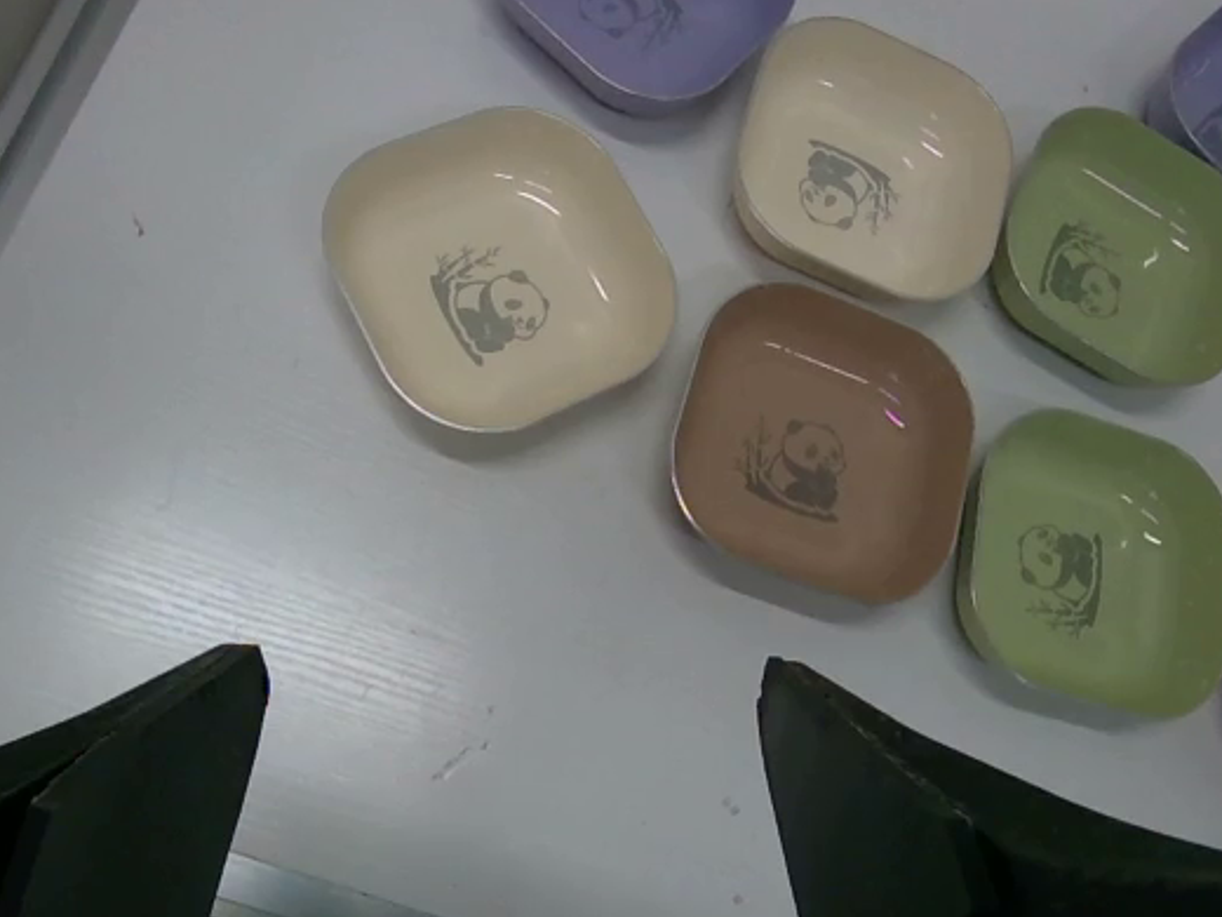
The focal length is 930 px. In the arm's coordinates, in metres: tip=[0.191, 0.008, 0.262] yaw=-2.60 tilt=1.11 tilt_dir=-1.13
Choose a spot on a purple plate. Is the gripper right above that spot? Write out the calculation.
Purple plate: at (645, 55)
Where the gripper would land: (405, 736)
Gap right in the picture ≈ 0.108 m
Gap up in the picture ≈ 0.350 m
Picture right, in the arm's axes = (cos(yaw), sin(yaw)) = (cos(-2.60), sin(-2.60)) = (-0.857, -0.516)
Picture up, in the arm's axes = (-sin(yaw), cos(yaw)) = (0.516, -0.857)
Move = gap right × picture right + gap up × picture up = 0.108 × (-0.857, -0.516) + 0.350 × (0.516, -0.857) = (0.088, -0.356) m
New position = tip + move = (0.191, 0.008) + (0.088, -0.356) = (0.279, -0.348) m
Distance to move = √(0.088² + (-0.356)²) = 0.367 m
Lined up (within 0.02 m)? 0.367 ≥ 0.02, so no
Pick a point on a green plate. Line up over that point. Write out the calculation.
Green plate: at (1093, 584)
Where the gripper would land: (405, 736)
Gap right in the picture ≈ 0.350 m
Gap up in the picture ≈ 0.083 m
Picture right, in the arm's axes = (cos(yaw), sin(yaw)) = (cos(-2.60), sin(-2.60)) = (-0.857, -0.516)
Picture up, in the arm's axes = (-sin(yaw), cos(yaw)) = (0.516, -0.857)
Move = gap right × picture right + gap up × picture up = 0.350 × (-0.857, -0.516) + 0.083 × (0.516, -0.857) = (-0.257, -0.252) m
New position = tip + move = (0.191, 0.008) + (-0.257, -0.252) = (-0.066, -0.244) m
Distance to move = √((-0.257)² + (-0.252)²) = 0.360 m
Lined up already (within 0.02 m)? 0.360 ≥ 0.02, so no
